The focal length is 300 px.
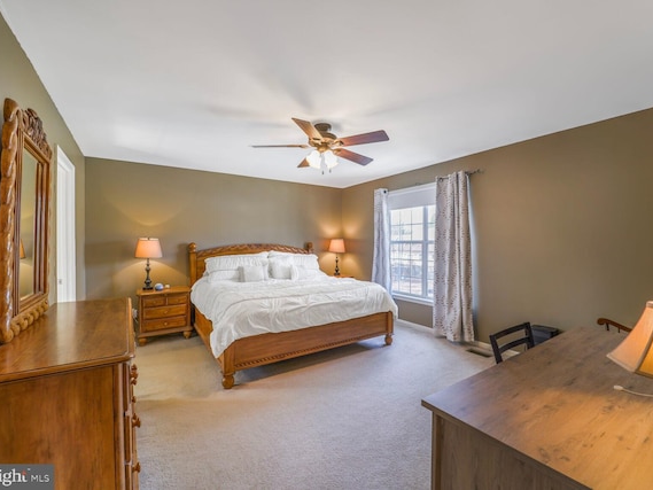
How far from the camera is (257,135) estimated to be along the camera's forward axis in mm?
3265

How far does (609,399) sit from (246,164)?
14.6 feet

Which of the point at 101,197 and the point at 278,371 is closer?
the point at 278,371

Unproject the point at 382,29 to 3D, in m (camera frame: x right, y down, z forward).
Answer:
(0.31, -1.17, 1.62)

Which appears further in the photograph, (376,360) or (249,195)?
(249,195)

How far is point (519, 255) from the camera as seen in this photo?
11.0 ft

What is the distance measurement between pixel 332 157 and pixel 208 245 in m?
2.92

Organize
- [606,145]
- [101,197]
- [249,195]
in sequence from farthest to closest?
[249,195] → [101,197] → [606,145]

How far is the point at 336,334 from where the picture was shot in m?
3.50

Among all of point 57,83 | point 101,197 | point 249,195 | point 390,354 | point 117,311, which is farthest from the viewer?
point 249,195

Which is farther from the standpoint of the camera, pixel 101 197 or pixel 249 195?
pixel 249 195

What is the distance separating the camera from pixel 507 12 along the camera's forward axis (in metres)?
1.47

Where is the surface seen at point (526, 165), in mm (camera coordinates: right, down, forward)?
(2255, -891, 3267)

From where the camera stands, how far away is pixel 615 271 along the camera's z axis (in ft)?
8.65

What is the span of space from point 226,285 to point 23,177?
2591 millimetres

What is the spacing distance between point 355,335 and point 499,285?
186cm

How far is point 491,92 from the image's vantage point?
2247mm

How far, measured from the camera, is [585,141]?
9.21 ft

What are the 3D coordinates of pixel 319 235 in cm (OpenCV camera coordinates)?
(-12, -18, 593)

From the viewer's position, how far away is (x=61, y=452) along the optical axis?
1.10 meters

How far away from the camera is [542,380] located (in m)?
1.31

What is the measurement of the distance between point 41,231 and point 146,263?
9.30 feet

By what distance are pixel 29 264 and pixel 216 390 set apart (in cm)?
175
